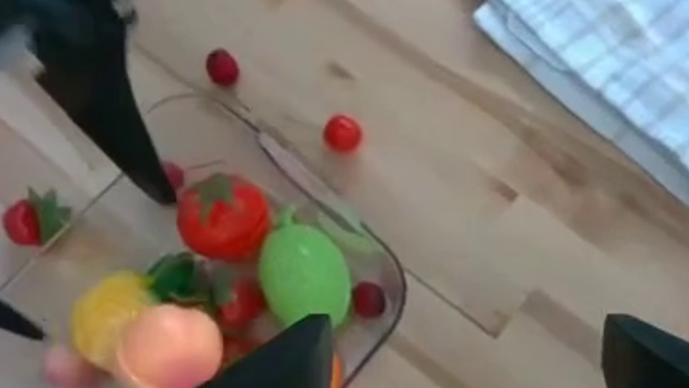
**Question:** Gripper needs to go left or right to reach the lime-green fruit?
**Answer:** Left

**Question:** does the tool need to go right to center on the red tomato at (225, 221)
**Answer:** No

**Question:** How far forward is the lime-green fruit, measured from the fingertips along where the gripper points?
**Answer:** 22.4 cm

**Question:** Going 18 cm along the direction the fingers point: short of the red tomato at (225, 221) still?
**Answer:** Yes

